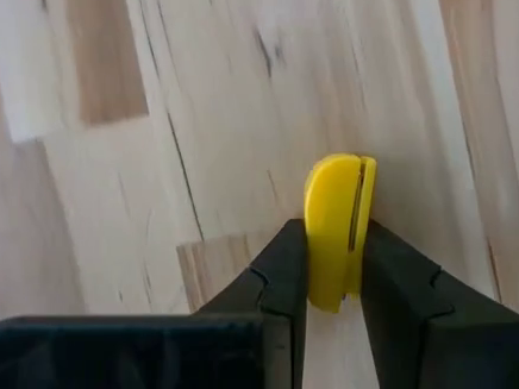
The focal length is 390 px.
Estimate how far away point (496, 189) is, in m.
0.111
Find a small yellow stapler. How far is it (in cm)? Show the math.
Location: (337, 228)
Endpoints: (325, 311), (343, 154)
Apparent size = sqrt((343 - 325)**2 + (311 - 154)**2) = 158 px
True size ~ 3.8 cm
Distance from the camera = focal length * true size / apparent size = 390 * 3.8 / 158 = 9.4 cm
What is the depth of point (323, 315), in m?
0.109
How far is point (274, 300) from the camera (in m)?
0.064
